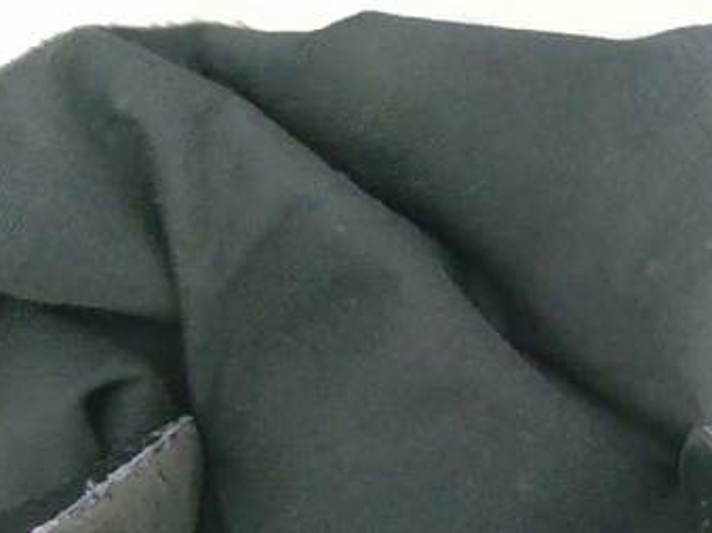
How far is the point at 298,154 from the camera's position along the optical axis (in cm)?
13.8

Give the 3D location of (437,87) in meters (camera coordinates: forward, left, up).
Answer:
(0.139, -0.014, 0.029)

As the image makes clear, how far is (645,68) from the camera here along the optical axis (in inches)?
5.53

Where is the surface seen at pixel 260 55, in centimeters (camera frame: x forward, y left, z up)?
(14.4, 1.5, 3.5)

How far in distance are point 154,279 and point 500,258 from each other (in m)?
0.056

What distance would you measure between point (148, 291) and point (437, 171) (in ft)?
0.163

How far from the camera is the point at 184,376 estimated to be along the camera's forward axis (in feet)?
0.456

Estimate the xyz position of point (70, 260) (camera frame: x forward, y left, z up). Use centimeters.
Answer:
(12.9, 4.2, 0.1)

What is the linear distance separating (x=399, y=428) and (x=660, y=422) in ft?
0.146

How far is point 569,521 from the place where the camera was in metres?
0.133

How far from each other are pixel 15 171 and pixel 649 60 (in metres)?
0.103

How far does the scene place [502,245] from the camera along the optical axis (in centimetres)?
13.9

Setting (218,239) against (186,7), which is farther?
(186,7)

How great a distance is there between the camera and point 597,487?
134mm

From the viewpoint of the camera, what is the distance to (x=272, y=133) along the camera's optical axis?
5.47 inches

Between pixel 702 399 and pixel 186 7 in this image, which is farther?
pixel 186 7

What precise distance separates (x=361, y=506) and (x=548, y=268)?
5.1 cm

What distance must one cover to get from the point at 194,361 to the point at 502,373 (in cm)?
5.0

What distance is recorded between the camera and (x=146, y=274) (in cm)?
13.2

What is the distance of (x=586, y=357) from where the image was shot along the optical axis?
0.448ft
